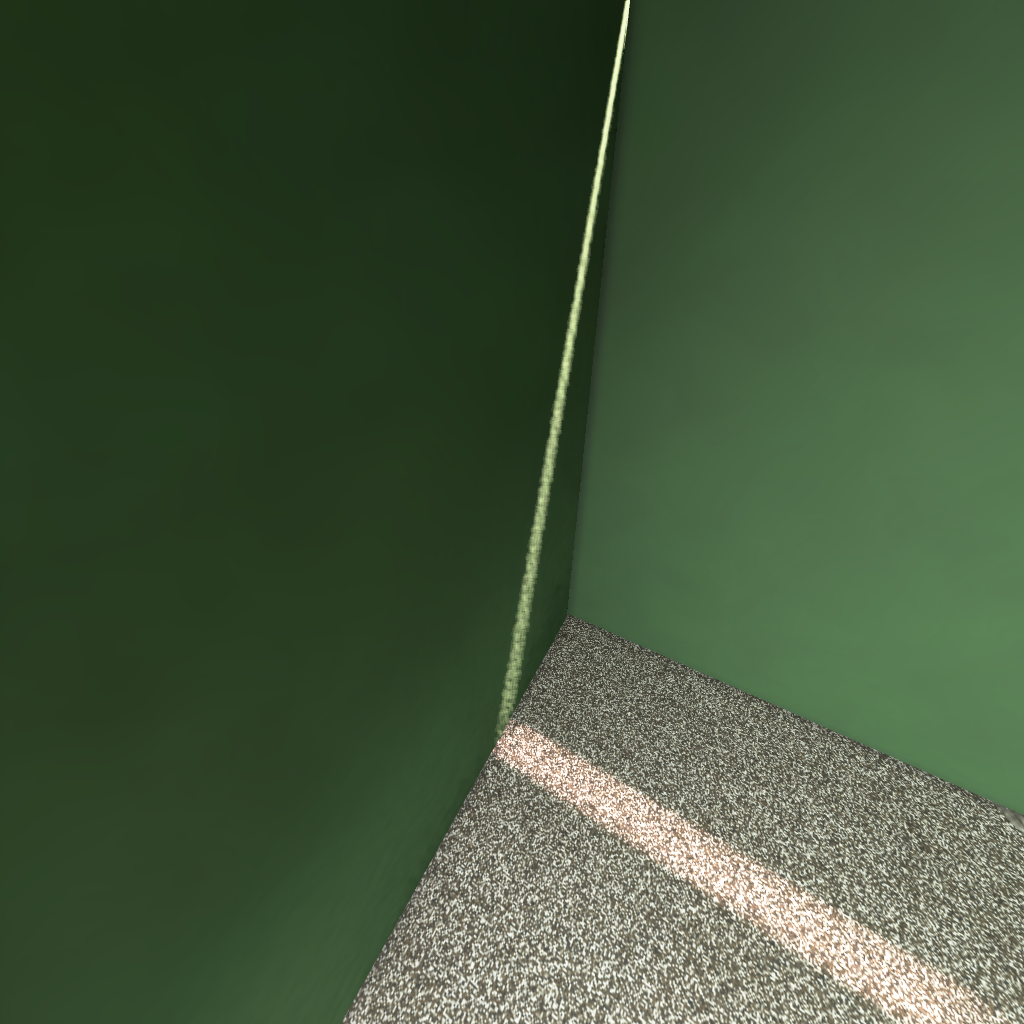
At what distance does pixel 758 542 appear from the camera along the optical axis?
1.461 metres

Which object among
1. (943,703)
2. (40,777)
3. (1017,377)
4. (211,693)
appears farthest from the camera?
(943,703)

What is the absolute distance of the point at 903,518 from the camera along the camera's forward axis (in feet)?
3.867

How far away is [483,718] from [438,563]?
0.942 m

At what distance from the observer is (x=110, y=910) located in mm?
469

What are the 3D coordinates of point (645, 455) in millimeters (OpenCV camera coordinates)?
(517, -219, 1495)

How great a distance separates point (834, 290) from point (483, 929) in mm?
2250

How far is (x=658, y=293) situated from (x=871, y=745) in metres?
2.150

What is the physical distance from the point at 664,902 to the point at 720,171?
2.293 metres

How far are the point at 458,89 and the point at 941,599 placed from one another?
1.852 meters

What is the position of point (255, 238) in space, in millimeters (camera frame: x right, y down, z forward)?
(-259, -276, 390)

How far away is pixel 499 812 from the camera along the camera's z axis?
1607 millimetres

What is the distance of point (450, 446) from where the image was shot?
0.783 m

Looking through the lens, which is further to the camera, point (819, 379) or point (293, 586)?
point (819, 379)

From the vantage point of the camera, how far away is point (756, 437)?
1.259 meters

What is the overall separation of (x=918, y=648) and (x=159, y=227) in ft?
7.122

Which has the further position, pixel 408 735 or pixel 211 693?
pixel 408 735

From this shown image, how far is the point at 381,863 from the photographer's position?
1102 millimetres

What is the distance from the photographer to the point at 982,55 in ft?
2.315

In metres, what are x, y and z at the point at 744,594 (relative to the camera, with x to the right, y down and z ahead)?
(0.978, 0.347, 1.625)

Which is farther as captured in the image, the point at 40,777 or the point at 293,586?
the point at 293,586

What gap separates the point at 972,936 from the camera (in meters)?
1.307

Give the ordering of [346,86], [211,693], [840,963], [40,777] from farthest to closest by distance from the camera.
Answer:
[840,963] → [211,693] → [346,86] → [40,777]
